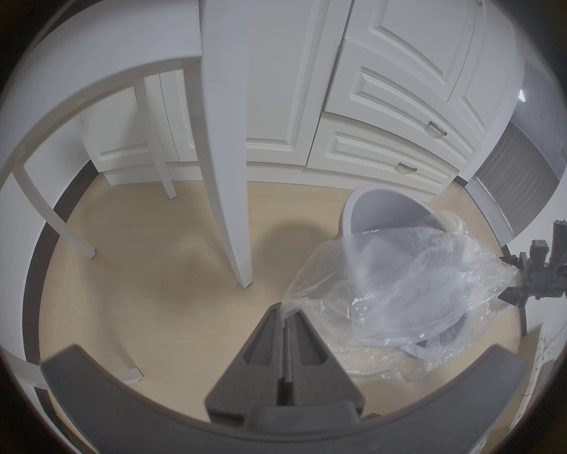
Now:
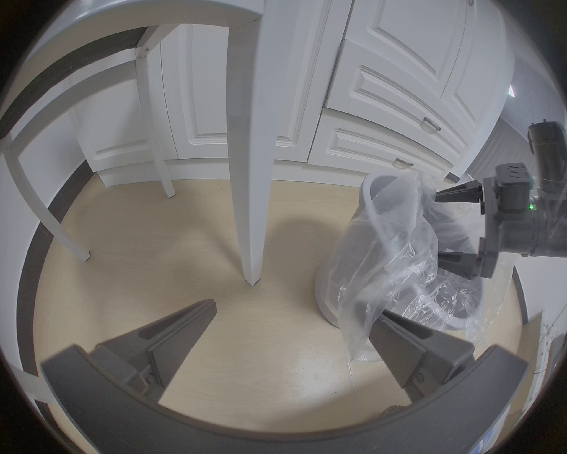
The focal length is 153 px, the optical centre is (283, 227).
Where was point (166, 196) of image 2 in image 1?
[168, 197]
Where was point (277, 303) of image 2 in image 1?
[267, 306]
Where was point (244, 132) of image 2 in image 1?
[211, 170]
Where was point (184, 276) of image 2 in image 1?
[182, 276]
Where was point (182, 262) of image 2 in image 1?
[181, 262]
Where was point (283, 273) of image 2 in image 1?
[275, 277]
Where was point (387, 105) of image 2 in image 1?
[390, 109]
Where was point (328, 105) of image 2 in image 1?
[327, 109]
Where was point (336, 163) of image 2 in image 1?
[336, 166]
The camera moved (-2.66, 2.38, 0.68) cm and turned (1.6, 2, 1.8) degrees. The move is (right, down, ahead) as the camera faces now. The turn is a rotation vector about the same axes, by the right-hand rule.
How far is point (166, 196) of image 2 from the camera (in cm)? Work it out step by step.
Match in image 1: (168, 197)
Lens distortion: too large to triangulate
Depth by eye ≈ 40.8 cm
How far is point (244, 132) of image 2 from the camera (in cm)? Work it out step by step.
Match in image 1: (211, 170)
Lens distortion: too large to triangulate
Depth by eye ≈ 7.9 cm
